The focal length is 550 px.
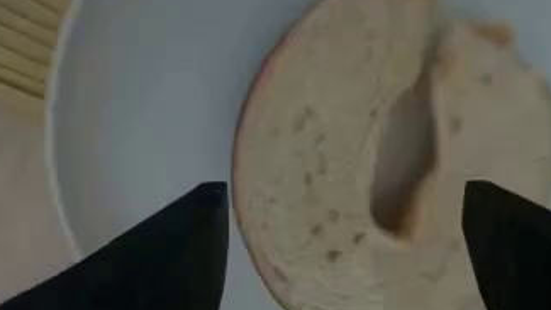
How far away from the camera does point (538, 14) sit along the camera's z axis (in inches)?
6.52

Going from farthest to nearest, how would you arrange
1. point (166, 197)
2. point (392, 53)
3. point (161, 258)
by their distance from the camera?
point (166, 197)
point (392, 53)
point (161, 258)

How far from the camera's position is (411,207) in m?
0.163

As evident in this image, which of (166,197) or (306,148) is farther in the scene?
(166,197)

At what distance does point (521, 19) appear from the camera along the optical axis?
16.6cm

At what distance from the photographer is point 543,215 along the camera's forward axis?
0.280ft

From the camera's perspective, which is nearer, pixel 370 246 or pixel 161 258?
pixel 161 258

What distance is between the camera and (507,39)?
0.518 ft

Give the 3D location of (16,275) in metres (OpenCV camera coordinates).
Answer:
(-0.083, 0.038, 0.184)

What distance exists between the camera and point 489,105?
0.156 metres

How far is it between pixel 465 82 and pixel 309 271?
0.236ft

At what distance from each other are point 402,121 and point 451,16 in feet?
0.125

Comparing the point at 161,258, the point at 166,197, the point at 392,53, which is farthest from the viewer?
the point at 166,197

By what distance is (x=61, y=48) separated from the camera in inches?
5.82

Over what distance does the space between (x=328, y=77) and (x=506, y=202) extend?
0.069 meters

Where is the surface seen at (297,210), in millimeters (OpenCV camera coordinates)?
(7, 16, 159)

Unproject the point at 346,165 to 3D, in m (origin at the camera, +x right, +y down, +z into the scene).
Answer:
(0.020, 0.003, 0.155)

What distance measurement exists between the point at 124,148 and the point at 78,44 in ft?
0.115

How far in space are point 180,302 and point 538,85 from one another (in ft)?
0.418

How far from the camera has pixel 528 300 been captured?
82 millimetres

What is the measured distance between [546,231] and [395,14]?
0.275 feet

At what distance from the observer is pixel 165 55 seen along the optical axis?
0.517 feet

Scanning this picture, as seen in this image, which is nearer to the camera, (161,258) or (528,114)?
(161,258)
